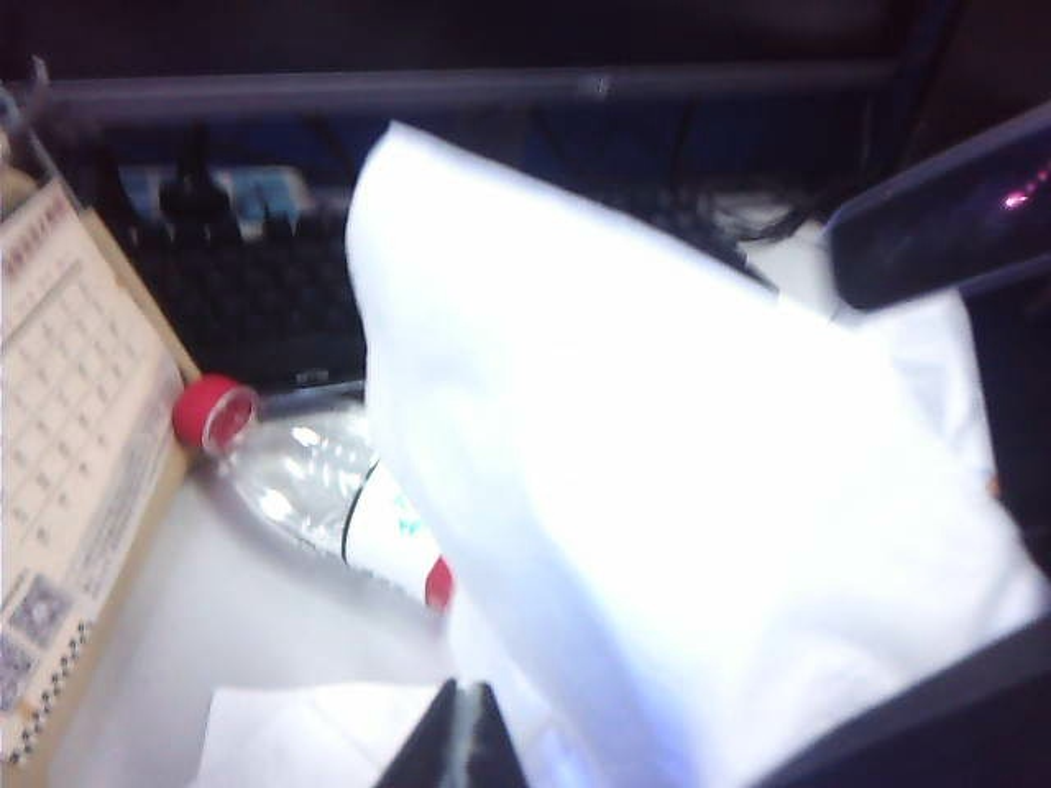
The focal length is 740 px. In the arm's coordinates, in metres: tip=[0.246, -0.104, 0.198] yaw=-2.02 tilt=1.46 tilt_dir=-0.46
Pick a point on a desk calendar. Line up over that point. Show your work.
Desk calendar: pixel (66, 462)
Spot straight below the gripper: below the image
Gap right in the image ~ -0.145 m
Gap up in the image ~ 0.139 m
Image right, in the arm's axes = (cos(yaw), sin(yaw)) = (cos(-2.02), sin(-2.02)) = (-0.434, -0.901)
Image up, in the arm's axes = (-sin(yaw), cos(yaw)) = (0.901, -0.434)
Move = gap right * image right + gap up * image up = -0.145 * (-0.434, -0.901) + 0.139 * (0.901, -0.434) = (0.188, 0.070) m
New position = tip + move = (0.246, -0.104) + (0.188, 0.070) = (0.434, -0.034) m
Length of the move = sqrt(0.188**2 + 0.070**2) = 0.201 m
Lined up before the move (within 0.02 m)? 0.201 >= 0.02, so no
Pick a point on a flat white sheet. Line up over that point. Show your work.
Flat white sheet: pixel (311, 731)
Spot straight below the gripper: below the image
Gap right in the image ~ -0.054 m
Gap up in the image ~ 0.092 m
Image right, in the arm's axes = (cos(yaw), sin(yaw)) = (cos(-2.02), sin(-2.02)) = (-0.434, -0.901)
Image up, in the arm's axes = (-sin(yaw), cos(yaw)) = (0.901, -0.434)
Move = gap right * image right + gap up * image up = -0.054 * (-0.434, -0.901) + 0.092 * (0.901, -0.434) = (0.106, 0.009) m
New position = tip + move = (0.246, -0.104) + (0.106, 0.009) = (0.352, -0.095) m
Length of the move = sqrt(0.106**2 + 0.009**2) = 0.106 m
Lined up before the move (within 0.02 m)? 0.106 >= 0.02, so no
